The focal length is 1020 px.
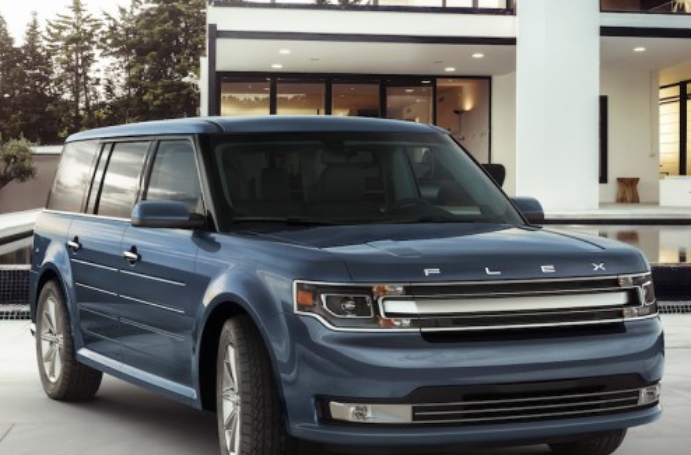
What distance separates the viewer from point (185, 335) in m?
4.97

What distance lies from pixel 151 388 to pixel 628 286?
2.52 meters

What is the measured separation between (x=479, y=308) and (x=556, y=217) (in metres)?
16.5

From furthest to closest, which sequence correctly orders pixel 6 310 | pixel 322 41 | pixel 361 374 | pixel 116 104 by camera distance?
1. pixel 116 104
2. pixel 322 41
3. pixel 6 310
4. pixel 361 374

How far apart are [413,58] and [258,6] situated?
16.4 ft

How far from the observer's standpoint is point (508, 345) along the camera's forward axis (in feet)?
13.3

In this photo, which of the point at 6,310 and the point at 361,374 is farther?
the point at 6,310

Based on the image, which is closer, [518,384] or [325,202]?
[518,384]

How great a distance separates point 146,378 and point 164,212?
106 centimetres

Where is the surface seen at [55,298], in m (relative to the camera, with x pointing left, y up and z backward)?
(1.90, -0.47, -6.69)

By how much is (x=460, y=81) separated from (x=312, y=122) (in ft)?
78.3

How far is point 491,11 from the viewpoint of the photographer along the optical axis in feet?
74.8

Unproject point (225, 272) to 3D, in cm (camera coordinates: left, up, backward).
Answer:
(54, -20, -460)

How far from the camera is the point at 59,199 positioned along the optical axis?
6.89m

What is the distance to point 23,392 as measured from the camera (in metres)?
6.95

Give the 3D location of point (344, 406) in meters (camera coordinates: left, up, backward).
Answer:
(0.00, -0.69, -4.01)

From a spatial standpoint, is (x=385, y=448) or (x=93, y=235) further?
(x=93, y=235)

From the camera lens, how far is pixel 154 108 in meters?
66.6

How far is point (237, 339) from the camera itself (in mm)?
4479

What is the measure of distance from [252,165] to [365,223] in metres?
0.69

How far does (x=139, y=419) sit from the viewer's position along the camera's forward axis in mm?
6201

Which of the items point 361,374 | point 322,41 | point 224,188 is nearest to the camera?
point 361,374

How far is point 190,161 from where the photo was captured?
17.5 feet
